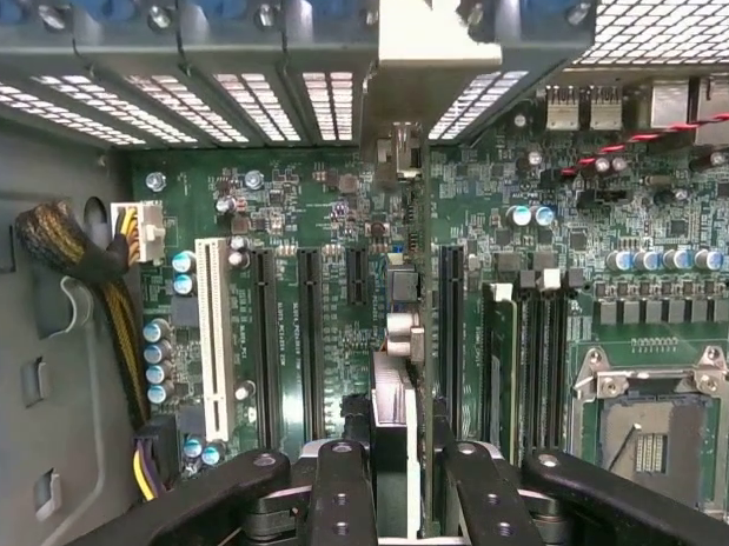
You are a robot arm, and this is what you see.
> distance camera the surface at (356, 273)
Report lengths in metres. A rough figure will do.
0.20 m
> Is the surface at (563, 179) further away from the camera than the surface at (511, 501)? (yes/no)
yes
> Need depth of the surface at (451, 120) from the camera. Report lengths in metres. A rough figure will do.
0.16 m
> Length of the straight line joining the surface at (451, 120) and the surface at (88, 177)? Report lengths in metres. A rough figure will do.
0.14 m
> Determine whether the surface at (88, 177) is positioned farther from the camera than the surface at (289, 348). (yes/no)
no
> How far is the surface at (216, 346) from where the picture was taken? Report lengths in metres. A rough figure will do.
0.19 m
